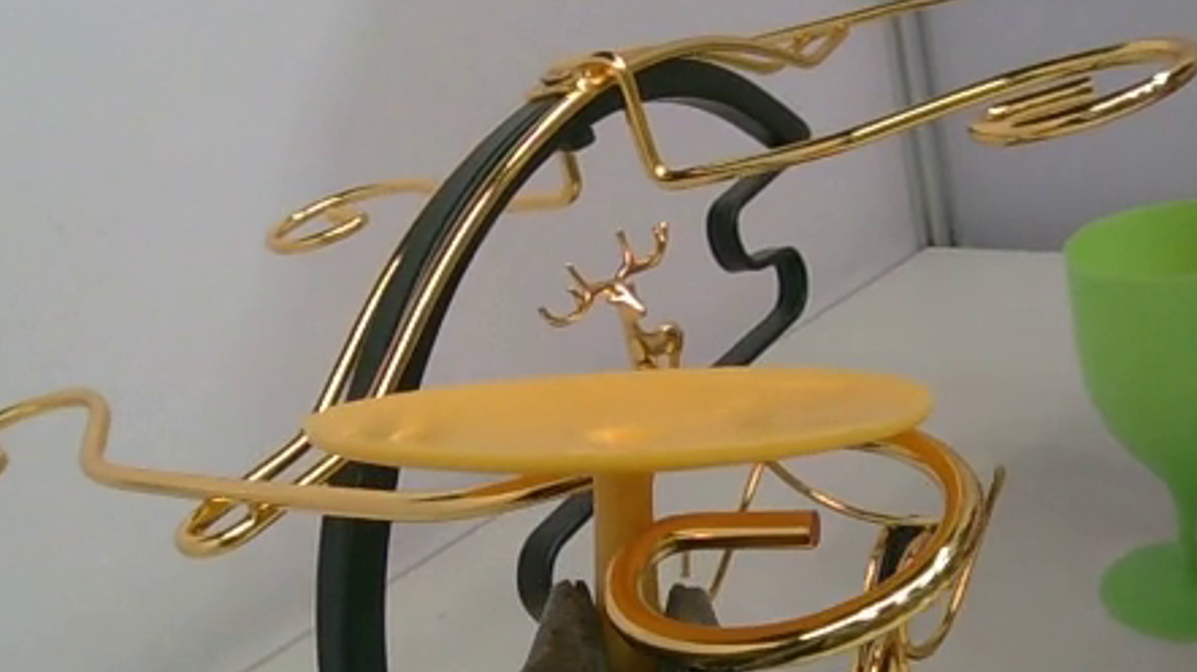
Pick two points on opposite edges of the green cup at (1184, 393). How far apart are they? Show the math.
Real size ≈ 18.3 cm
Endpoints: (1184, 201), (1184, 638)
Apparent size = 638 - 201 = 437 px
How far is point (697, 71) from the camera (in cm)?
28.0
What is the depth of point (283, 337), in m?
0.63
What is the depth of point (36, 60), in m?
0.52
